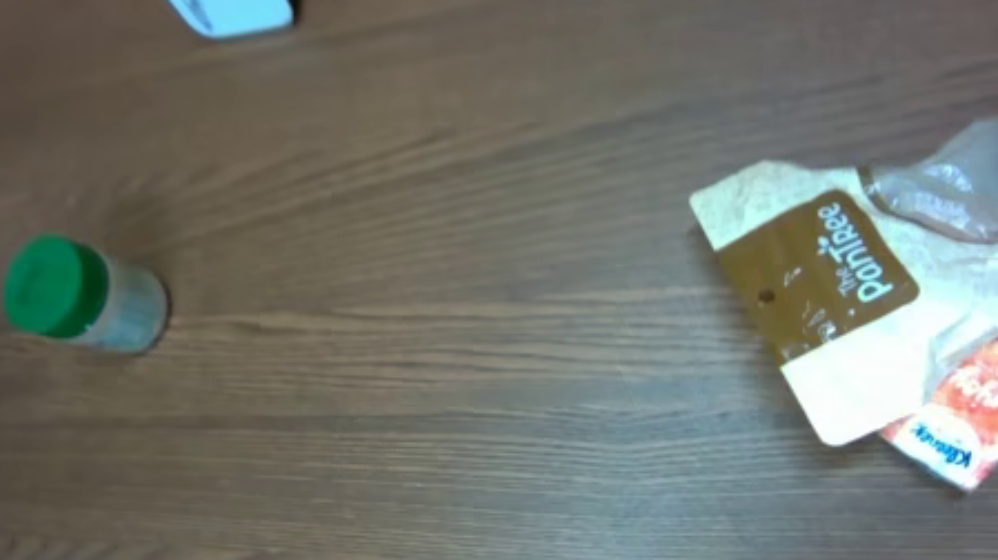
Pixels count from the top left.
Query: Which vertical rule-of-thirds line is the jar nearer to: right or left?
Result: left
Query: Approaching the packet located at <890, 265> to sweep it apart from the jar: come at it from the left or right, in camera terms?
Result: left
